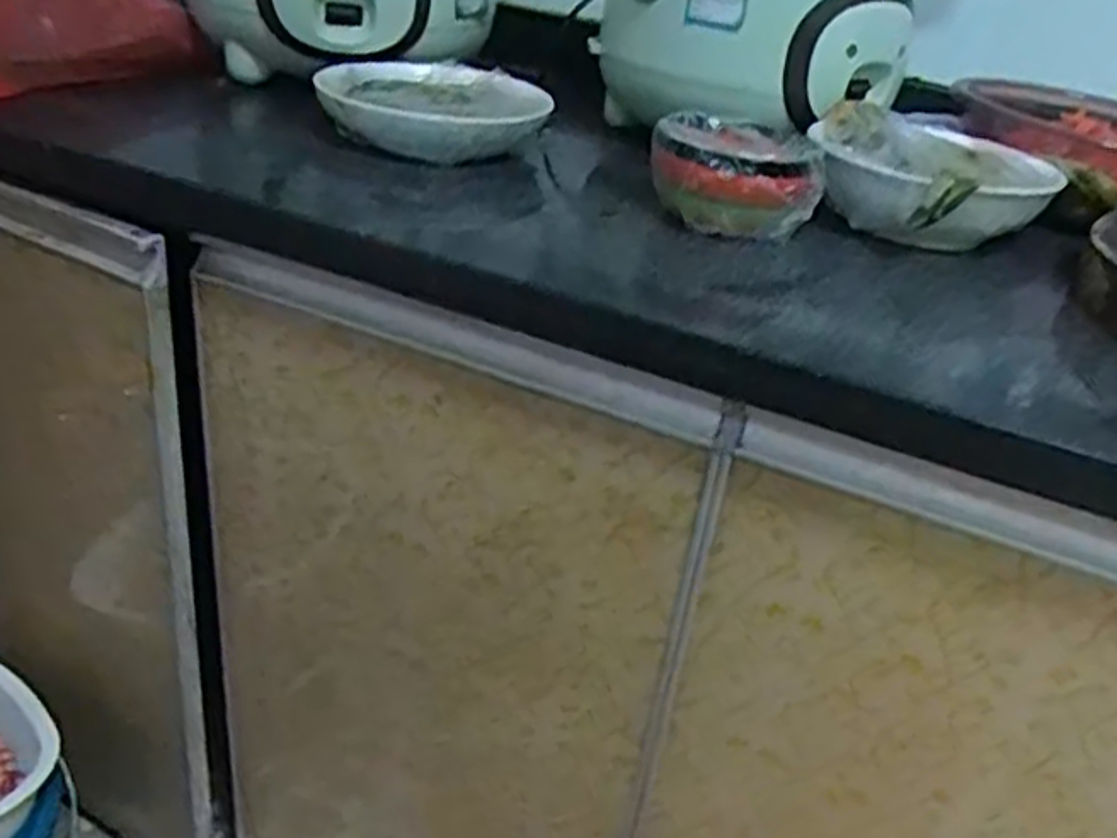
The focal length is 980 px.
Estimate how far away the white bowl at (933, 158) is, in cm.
71.8
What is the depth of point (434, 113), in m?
0.78
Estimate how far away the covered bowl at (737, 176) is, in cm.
67.5
